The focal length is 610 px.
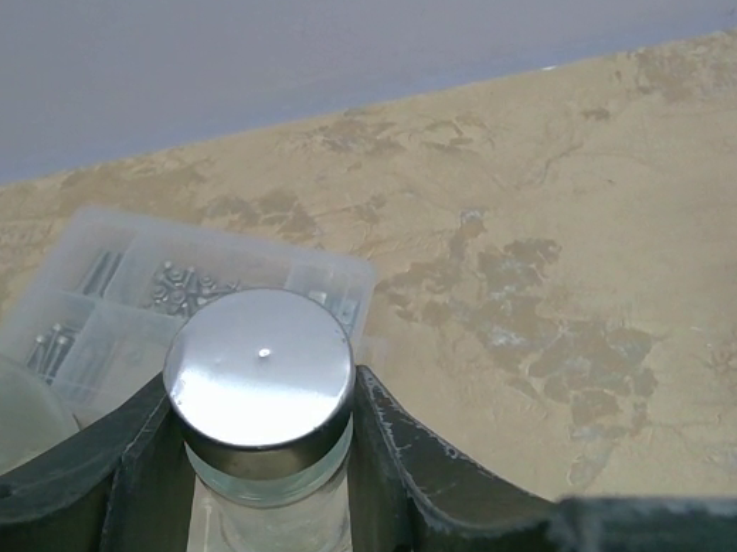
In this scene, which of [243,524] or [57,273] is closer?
[243,524]

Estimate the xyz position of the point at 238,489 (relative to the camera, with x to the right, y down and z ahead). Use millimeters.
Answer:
(-24, 39, 110)

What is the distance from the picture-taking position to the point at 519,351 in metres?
0.389

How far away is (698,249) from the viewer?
0.442m

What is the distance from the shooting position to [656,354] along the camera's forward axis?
0.391 m

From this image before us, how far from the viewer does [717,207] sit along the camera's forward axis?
46.6 cm

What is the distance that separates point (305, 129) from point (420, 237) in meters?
0.144

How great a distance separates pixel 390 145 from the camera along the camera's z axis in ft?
1.623

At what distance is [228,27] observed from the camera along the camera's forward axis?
437mm

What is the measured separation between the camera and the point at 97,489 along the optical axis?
0.230ft

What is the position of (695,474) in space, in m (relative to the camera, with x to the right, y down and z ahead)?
(0.175, 0.108, 0.348)

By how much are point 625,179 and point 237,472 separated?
0.446m

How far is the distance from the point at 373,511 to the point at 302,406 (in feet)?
0.078

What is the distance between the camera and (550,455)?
1.150 ft

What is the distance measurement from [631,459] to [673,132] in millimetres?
287

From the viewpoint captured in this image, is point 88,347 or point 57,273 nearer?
point 88,347

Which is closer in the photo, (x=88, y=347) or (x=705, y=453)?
(x=88, y=347)

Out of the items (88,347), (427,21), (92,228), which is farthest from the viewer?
(427,21)

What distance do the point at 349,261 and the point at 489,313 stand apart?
10.0cm

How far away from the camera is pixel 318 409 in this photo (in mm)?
102

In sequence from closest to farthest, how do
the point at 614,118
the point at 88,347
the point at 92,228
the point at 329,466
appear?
the point at 329,466 → the point at 88,347 → the point at 92,228 → the point at 614,118

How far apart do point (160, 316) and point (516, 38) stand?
37.9 centimetres

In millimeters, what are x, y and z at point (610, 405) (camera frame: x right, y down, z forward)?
(139, 75, 370)
